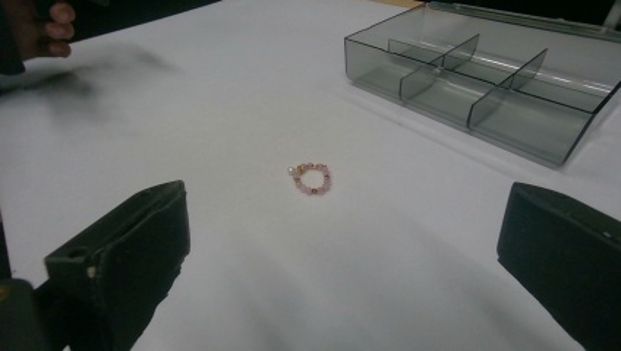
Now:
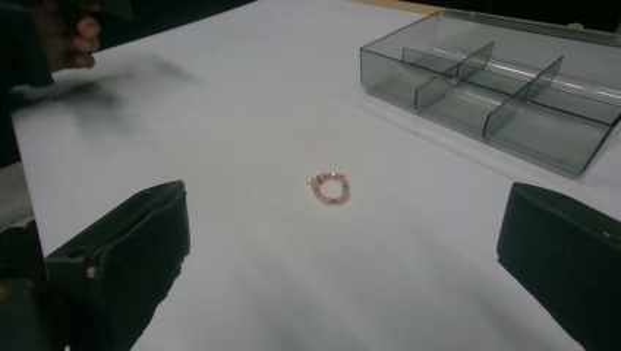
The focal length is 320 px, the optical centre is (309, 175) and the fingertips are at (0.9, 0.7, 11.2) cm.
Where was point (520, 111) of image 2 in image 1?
[504, 103]
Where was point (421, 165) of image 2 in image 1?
[404, 156]
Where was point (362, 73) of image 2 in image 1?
[347, 64]
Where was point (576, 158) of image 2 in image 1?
[558, 148]
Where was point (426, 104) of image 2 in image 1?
[411, 95]
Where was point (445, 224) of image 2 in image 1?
[430, 215]
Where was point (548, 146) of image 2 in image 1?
[531, 137]
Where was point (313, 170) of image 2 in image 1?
[294, 160]
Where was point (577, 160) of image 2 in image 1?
[559, 150]
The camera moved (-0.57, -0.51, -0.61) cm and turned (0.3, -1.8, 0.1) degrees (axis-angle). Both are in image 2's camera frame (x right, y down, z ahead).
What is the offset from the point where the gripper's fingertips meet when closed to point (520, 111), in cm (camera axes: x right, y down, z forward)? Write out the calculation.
Same point in image 1: (504, 103)
Lens distortion: small
Without the rotation = (504, 103) rotated by (-0.3, 1.8, -0.1) degrees = (518, 103)
Disparity in y = 103 - 111 = -8 px, too small to triangulate
Depth ~ 20.1 cm
Right of the camera = (x - centre x) * depth / focal length = (520 - 309) * 20.1 / 320 = 13.3 cm
Down from the camera = (y - centre y) * depth / focal length = (111 - 175) * 20.1 / 320 = -4.0 cm
From the fingertips = (right, down, depth) - fingertips = (13.3, -4.0, 20.1) - (0.9, 0.7, 11.2) = (12.4, -4.7, 8.9) cm
Would the fingertips close on that exact spot? no
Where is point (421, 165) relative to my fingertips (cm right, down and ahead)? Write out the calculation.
Same point in image 1: (404, 156)
Lens distortion: small
Without the rotation = (404, 156) rotated by (-0.3, 1.8, -0.1) degrees = (415, 157)
Disparity in y = 157 - 165 = -8 px, too small to triangulate
Depth ~ 22.7 cm
Right of the camera = (x - centre x) * depth / focal length = (421 - 309) * 22.7 / 320 = 7.9 cm
Down from the camera = (y - centre y) * depth / focal length = (165 - 175) * 22.7 / 320 = -0.7 cm
From the fingertips = (right, down, depth) - fingertips = (7.9, -0.7, 22.7) - (0.9, 0.7, 11.2) = (7.0, -1.4, 11.5) cm
Would the fingertips close on that exact spot? no
